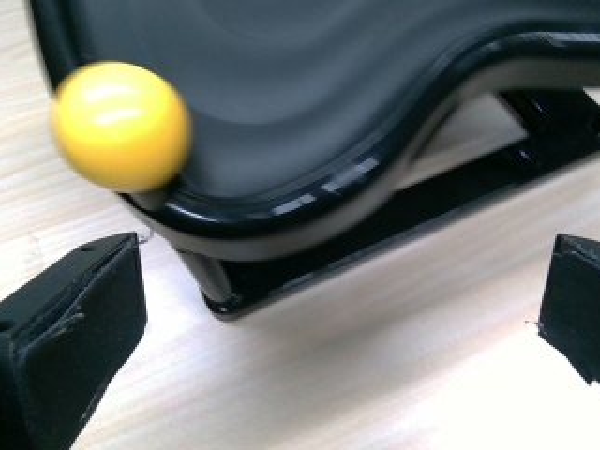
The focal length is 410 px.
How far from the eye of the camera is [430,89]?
0.133 m

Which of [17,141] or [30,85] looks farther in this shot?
[30,85]

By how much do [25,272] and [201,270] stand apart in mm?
131

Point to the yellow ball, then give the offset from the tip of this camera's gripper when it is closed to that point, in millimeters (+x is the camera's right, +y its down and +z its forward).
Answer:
(120, 124), offset (-51, -30, -22)

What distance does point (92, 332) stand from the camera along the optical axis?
0.073 meters

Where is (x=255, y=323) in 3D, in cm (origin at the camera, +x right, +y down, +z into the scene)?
(-2.3, 5.2, 21.3)

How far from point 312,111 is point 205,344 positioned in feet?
0.437

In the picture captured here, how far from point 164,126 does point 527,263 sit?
0.206 meters

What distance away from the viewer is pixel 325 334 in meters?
0.209

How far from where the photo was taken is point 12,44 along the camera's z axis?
1.086 ft

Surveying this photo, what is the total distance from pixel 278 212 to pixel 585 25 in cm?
13.1

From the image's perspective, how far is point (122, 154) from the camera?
93 millimetres

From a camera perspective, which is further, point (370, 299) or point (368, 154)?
point (370, 299)

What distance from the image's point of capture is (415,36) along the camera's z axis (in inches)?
5.84

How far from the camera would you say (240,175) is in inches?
5.02

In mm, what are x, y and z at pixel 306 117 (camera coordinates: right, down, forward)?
(2, -37, 138)

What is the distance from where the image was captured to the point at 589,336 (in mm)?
75

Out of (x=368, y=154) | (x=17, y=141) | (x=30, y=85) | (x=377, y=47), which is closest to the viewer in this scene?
(x=368, y=154)
